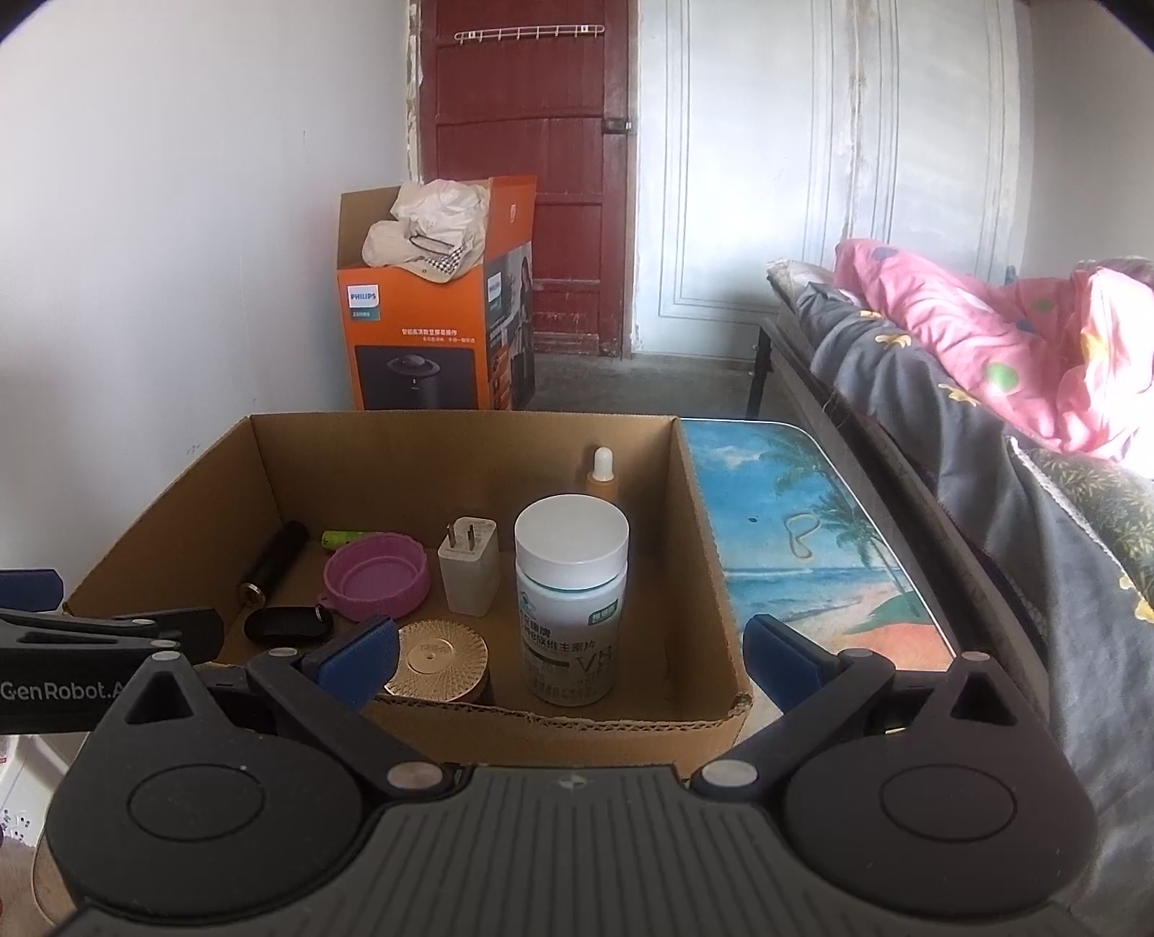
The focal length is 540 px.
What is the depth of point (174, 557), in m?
0.250
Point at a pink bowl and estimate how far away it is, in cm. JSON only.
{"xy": [379, 574], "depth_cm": 33.7}
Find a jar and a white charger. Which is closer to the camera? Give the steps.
Jar: pixel (570, 538), depth: about 21.3 cm
White charger: pixel (470, 564), depth: about 30.2 cm
Compare the depths: 21.3 < 30.2
Answer: jar
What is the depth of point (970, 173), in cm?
138.1
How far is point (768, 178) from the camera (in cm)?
157.9
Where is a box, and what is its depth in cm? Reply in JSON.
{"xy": [426, 346], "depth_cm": 127.3}
